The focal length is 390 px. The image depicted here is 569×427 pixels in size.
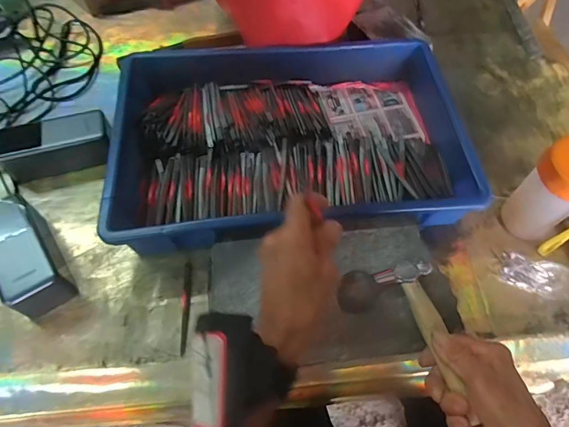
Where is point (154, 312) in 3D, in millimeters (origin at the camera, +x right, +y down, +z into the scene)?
(-143, 110, 441)

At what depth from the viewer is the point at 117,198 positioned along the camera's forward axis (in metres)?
0.43

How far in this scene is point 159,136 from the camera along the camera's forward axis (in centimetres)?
50.4

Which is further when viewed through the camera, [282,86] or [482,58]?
[482,58]

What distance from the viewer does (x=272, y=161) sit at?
485 mm

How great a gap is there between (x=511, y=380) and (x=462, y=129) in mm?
297

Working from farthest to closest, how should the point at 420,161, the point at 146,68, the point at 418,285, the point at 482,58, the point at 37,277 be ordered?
the point at 482,58
the point at 146,68
the point at 420,161
the point at 37,277
the point at 418,285

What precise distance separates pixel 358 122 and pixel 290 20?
6.56 inches

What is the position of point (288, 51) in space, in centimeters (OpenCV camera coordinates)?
(0.6, -23.0, 55.5)

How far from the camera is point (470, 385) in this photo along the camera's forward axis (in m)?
0.30

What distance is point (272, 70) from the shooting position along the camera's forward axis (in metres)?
0.57

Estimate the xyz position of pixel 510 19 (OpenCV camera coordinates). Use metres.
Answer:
(0.404, -0.347, 0.670)

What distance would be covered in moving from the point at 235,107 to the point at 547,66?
0.51 m

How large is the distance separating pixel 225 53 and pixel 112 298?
0.35 meters

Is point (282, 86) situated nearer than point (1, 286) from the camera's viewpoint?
No

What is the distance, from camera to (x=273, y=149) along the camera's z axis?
1.623ft

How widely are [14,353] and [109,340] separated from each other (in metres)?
0.09

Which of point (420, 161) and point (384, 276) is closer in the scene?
point (384, 276)

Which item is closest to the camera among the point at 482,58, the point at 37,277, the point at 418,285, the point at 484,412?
the point at 484,412

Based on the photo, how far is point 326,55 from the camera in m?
0.57

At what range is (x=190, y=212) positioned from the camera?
47.0 cm

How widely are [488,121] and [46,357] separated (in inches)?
25.30

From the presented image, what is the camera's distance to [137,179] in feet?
1.63
